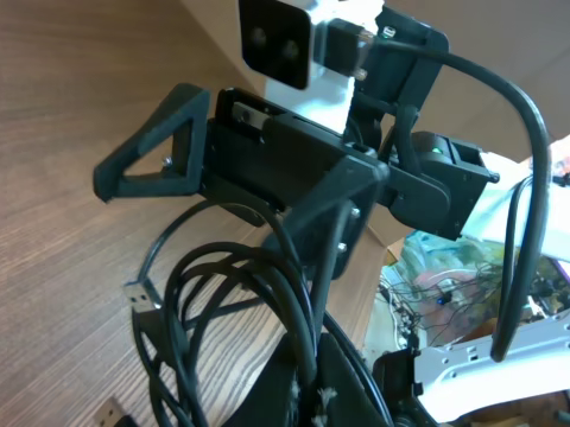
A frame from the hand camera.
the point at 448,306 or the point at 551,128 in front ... the point at 551,128
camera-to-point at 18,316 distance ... 33.8 centimetres
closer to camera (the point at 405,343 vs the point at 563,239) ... the point at 563,239
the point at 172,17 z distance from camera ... 80.4 centimetres
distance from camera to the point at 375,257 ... 87.7 centimetres
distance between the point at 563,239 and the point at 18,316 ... 44.3 centimetres
